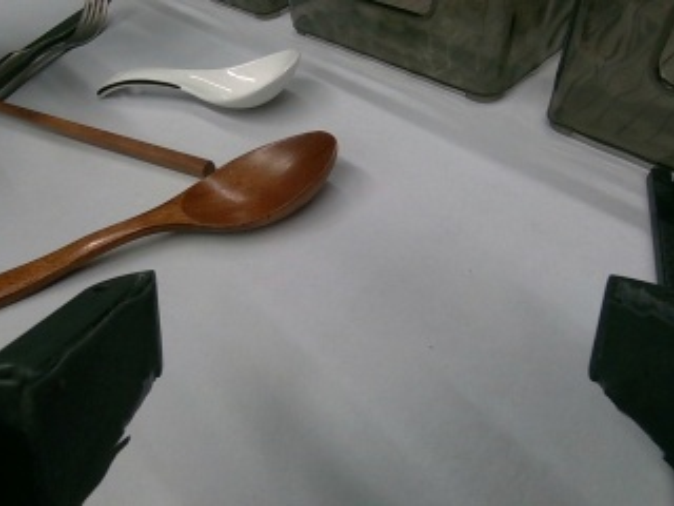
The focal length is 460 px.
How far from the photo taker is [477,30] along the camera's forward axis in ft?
0.640

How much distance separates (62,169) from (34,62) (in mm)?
139

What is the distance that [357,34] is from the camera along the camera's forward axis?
0.814 ft

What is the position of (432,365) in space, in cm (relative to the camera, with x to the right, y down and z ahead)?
(2.8, 3.3, 13.6)

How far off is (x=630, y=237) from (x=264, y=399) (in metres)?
0.132

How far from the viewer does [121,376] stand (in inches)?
2.72

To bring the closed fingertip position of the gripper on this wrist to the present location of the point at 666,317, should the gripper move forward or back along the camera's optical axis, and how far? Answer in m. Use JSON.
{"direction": "back", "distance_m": 0.043}

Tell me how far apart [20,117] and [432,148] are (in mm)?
234

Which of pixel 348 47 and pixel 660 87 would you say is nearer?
pixel 660 87

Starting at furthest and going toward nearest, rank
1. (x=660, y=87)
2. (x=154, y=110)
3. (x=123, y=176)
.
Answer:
(x=154, y=110) → (x=123, y=176) → (x=660, y=87)

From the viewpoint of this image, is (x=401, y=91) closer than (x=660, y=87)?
No

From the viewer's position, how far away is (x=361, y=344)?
0.143 metres

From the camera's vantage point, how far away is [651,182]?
0.167m

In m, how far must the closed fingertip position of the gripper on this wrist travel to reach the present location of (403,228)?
0.064

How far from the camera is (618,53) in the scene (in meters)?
0.159

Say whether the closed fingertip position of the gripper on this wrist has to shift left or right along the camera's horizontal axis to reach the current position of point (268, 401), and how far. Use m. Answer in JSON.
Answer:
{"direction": "left", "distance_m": 0.027}

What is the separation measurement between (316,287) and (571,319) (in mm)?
81

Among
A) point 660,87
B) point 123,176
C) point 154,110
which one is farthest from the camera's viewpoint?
point 154,110

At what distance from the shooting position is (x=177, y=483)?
123 millimetres

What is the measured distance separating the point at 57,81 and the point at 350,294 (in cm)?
26.5

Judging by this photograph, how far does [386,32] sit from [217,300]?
0.528 feet

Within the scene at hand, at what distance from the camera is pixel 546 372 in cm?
13.0

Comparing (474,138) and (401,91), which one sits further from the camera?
(401,91)

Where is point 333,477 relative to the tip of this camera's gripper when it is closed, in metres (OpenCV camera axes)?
(-0.008, 0.052, 0.006)

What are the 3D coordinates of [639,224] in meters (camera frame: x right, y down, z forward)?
(0.104, -0.010, 0.159)

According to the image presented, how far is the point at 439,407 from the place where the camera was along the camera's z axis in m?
0.128

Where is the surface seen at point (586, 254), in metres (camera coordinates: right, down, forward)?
(0.084, 0.000, 0.154)
